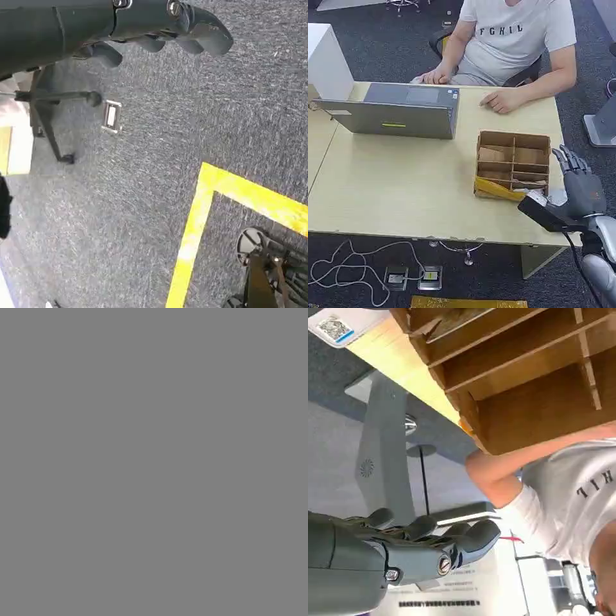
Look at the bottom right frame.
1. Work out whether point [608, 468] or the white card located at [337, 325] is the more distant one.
Point [608, 468], by depth.
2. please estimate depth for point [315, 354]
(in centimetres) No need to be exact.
124 centimetres from the camera.
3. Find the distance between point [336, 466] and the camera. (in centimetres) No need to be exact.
The depth is 263 centimetres.
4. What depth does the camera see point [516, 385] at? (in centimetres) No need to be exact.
It's 28 centimetres away.
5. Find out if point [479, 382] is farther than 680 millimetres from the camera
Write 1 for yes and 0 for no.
0
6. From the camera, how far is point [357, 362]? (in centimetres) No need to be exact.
The depth is 135 centimetres.
